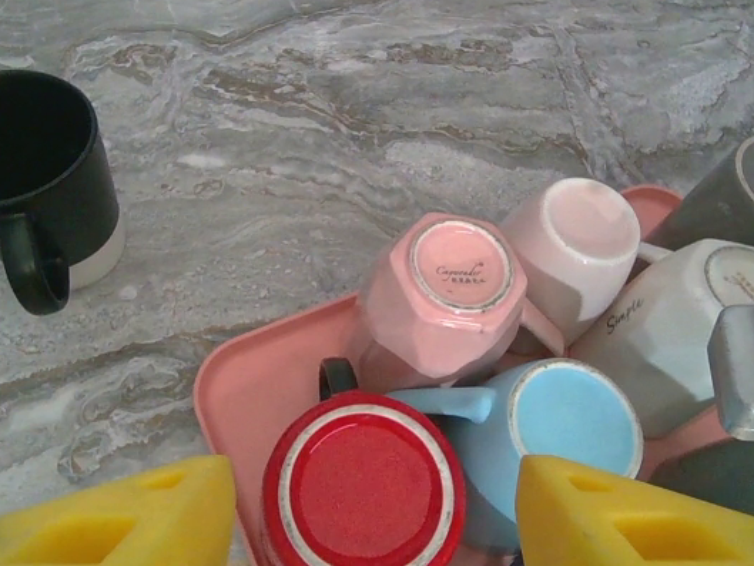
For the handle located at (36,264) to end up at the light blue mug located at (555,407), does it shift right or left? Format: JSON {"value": "right"}
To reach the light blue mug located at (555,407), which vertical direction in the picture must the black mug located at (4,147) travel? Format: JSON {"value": "down"}
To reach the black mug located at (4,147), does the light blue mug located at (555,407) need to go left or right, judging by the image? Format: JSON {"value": "left"}
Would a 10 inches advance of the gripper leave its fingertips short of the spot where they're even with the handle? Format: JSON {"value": false}
